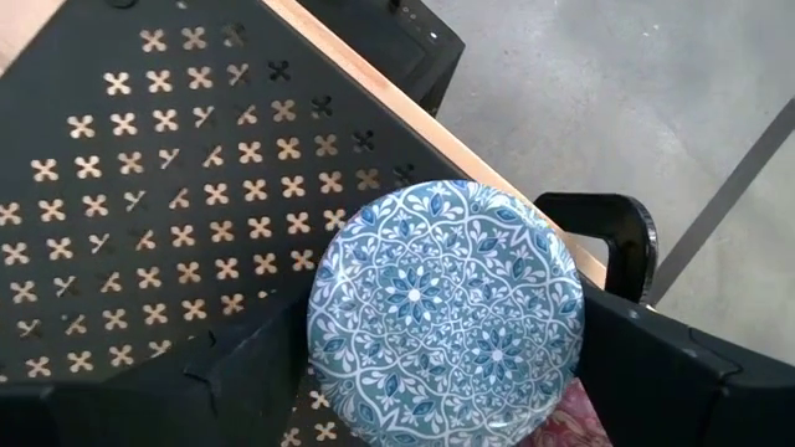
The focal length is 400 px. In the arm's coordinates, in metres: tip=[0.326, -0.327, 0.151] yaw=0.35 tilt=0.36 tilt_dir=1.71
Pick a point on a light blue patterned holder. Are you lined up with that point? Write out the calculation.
Light blue patterned holder: pixel (445, 303)
Spot straight below the gripper: (443, 293)
Error right in the image ≈ -0.004 m
Error up in the image ≈ 0.001 m
Image right, in the arm's axes = (cos(yaw), sin(yaw)) = (cos(0.35), sin(0.35)) = (0.939, 0.343)
Image up, in the arm's axes = (-sin(yaw), cos(yaw)) = (-0.343, 0.939)
Move = error right × image right + error up × image up = -0.004 × (0.939, 0.343) + 0.001 × (-0.343, 0.939) = (-0.004, 0.000) m
New position = tip + move = (0.326, -0.327) + (-0.004, 0.000) = (0.322, -0.327) m
Length of the move = √((-0.004)² + 0.000²) = 0.004 m
Lined up (within 0.02 m)? 0.004 < 0.02, so yes
